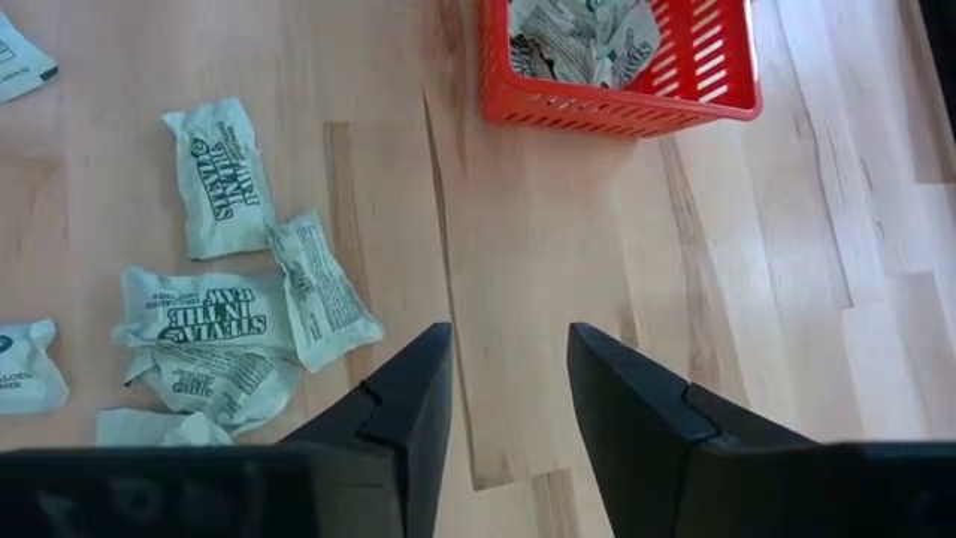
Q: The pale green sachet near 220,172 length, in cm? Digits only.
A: 5.7
